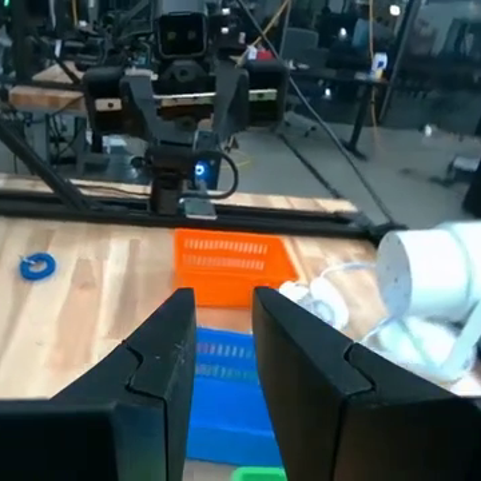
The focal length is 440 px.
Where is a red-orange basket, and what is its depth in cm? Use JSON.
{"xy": [227, 262], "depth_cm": 62.5}
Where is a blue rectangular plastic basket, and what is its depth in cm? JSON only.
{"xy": [230, 434], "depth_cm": 32.6}
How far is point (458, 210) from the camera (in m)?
3.324
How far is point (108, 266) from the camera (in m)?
0.605
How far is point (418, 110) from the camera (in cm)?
414.7
